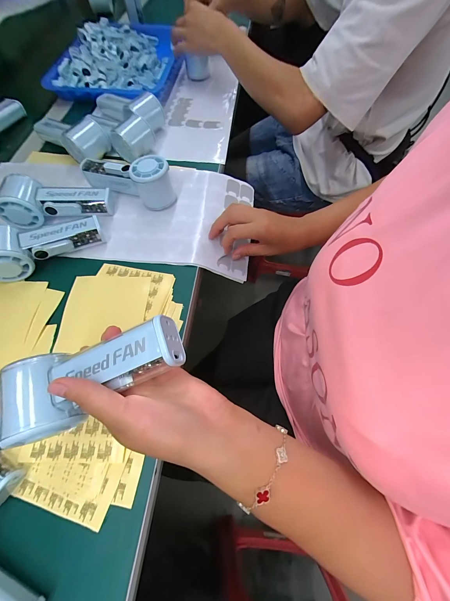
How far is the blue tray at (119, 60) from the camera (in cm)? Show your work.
Edges: (44, 75), (177, 75)
Physical span ~ 31.5 cm
Span in the image = 177 - 44 = 133 px
Focal length ~ 250 px
Depth = focal length * physical span / span in the image = 250 * 31.5 / 133 = 59.2 cm
